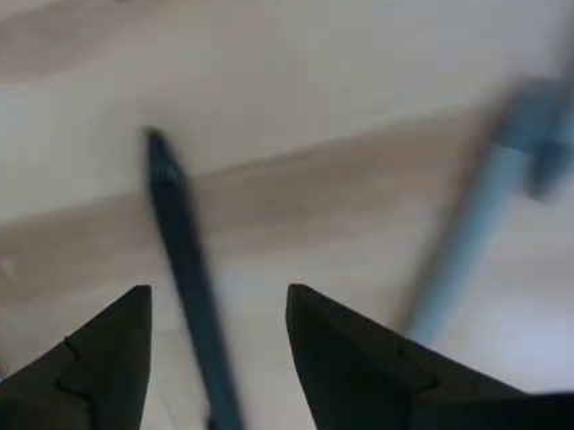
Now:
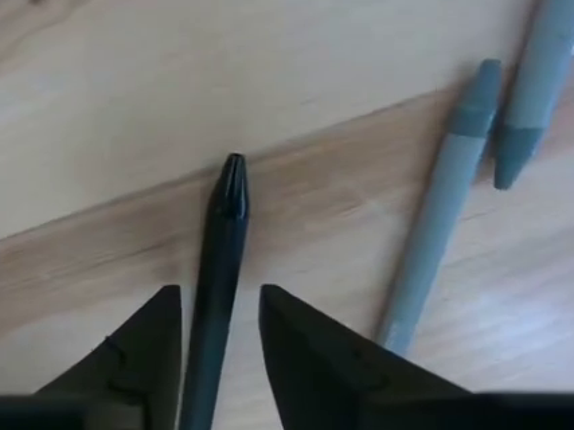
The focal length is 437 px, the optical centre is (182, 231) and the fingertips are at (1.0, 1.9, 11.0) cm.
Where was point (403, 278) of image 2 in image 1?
[436, 276]
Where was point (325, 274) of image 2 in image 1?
[354, 270]
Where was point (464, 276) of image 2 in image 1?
[497, 278]
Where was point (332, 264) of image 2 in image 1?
[365, 258]
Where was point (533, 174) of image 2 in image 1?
[572, 189]
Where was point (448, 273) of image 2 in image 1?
[481, 275]
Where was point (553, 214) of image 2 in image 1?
out of view
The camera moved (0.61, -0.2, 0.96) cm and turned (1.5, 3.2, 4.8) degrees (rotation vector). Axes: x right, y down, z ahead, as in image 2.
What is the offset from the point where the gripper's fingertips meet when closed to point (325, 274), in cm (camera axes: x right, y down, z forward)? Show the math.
Match in image 1: (354, 270)
Lens distortion: small
With the camera's turn undone = (354, 270) rotated by (-1.5, -3.2, -4.8) degrees = (330, 267)
Parallax in y = 267 - 274 = -7 px, too small to triangulate
Depth ≈ 11.6 cm
Right of the camera = (x - centre x) * depth / focal length = (325 - 182) * 11.6 / 437 = 3.8 cm
Down from the camera = (y - centre y) * depth / focal length = (274 - 231) * 11.6 / 437 = 1.1 cm
Offset = (right, down, depth) - fingertips = (3.8, 1.1, 11.6) - (1.0, 1.9, 11.0) = (2.8, -0.8, 0.6) cm
Between the fingers? maybe
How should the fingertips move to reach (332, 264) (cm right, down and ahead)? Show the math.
Match in image 1: (365, 258)
Lens distortion: small
With the camera's turn undone = (365, 258) rotated by (-1.5, -3.2, -4.8) degrees = (339, 255)
Parallax in y = 255 - 264 = -9 px, too small to triangulate
Depth ≈ 11.5 cm
Right of the camera = (x - centre x) * depth / focal length = (332 - 182) * 11.5 / 437 = 3.9 cm
Down from the camera = (y - centre y) * depth / focal length = (264 - 231) * 11.5 / 437 = 0.9 cm
Offset = (right, down, depth) - fingertips = (3.9, 0.9, 11.5) - (1.0, 1.9, 11.0) = (2.9, -1.0, 0.5) cm
Between the fingers? maybe
